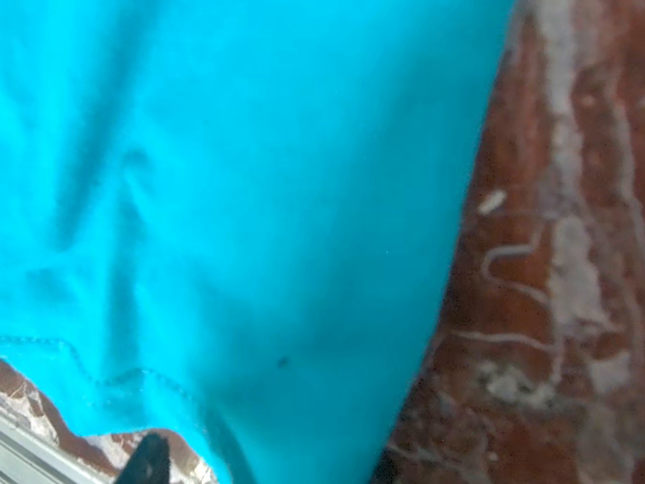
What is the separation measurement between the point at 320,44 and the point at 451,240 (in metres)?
0.033

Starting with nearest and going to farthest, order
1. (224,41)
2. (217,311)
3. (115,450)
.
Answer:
1. (224,41)
2. (217,311)
3. (115,450)

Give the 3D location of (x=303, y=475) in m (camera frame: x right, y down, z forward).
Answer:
(-0.004, 0.039, 0.091)

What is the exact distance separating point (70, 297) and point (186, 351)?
1.25 inches

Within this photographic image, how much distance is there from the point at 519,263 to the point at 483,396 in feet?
0.079

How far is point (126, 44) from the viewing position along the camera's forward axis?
6.9 centimetres

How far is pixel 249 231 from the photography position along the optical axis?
0.256 ft

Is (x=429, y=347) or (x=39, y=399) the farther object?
(x=39, y=399)

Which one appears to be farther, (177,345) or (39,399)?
(39,399)

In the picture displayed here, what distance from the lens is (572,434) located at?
3.19 inches

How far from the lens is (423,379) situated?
8.8 cm

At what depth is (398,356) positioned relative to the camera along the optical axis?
0.085 m

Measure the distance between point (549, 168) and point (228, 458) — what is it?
7.3cm

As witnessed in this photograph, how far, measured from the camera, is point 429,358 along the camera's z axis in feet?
0.280

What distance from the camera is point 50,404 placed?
158 millimetres

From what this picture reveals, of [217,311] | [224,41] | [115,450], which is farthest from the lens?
[115,450]

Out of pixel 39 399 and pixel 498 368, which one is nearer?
pixel 498 368

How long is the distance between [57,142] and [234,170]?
0.035 metres

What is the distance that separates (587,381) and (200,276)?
6.1 centimetres

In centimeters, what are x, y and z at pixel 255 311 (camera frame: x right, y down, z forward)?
(-1.2, 1.1, 8.4)

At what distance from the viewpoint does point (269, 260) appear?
79 mm

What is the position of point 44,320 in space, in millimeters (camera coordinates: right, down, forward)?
(-66, 17, 107)

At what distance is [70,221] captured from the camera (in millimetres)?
90
